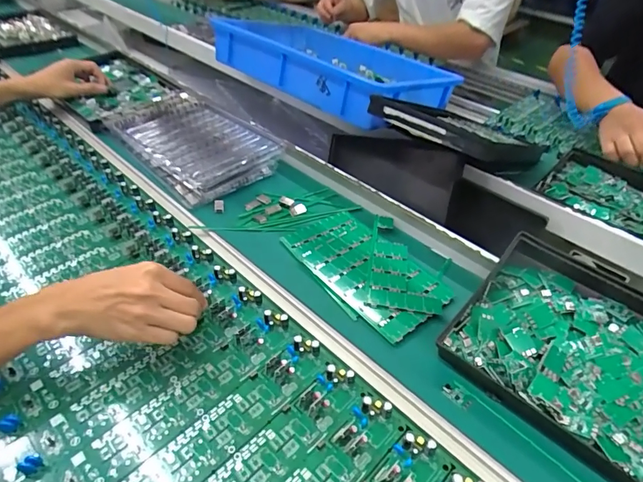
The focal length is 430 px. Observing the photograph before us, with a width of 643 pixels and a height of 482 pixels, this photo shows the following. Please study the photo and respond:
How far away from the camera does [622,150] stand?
2.265ft

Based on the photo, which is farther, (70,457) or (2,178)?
(2,178)

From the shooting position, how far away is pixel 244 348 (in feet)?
1.501

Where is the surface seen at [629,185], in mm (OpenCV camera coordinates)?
(481, -86, 673)

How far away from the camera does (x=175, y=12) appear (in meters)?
1.487

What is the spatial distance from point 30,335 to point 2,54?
3.326 feet

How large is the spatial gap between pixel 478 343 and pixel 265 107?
2.640 ft

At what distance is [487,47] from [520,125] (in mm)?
290

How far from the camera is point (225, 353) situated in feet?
1.493

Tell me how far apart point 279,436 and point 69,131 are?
67.4 centimetres

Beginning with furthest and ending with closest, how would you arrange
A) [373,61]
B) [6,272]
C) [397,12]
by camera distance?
[397,12], [373,61], [6,272]

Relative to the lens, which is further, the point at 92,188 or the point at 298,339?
the point at 92,188

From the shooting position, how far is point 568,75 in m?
0.903

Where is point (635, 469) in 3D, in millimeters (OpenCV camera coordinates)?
(253, 185, 348)

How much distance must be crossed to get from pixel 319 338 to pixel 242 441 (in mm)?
131

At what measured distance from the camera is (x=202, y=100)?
2.633 ft

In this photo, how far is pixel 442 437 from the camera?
0.397 meters

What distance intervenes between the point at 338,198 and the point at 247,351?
0.951ft

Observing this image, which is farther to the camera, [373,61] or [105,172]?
[373,61]

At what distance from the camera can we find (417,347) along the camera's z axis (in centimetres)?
45.3

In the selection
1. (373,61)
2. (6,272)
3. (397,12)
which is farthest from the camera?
(397,12)

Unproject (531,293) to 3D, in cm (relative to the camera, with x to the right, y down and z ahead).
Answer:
(22.3, 5.6, 45.8)

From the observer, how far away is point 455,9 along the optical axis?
111.0cm
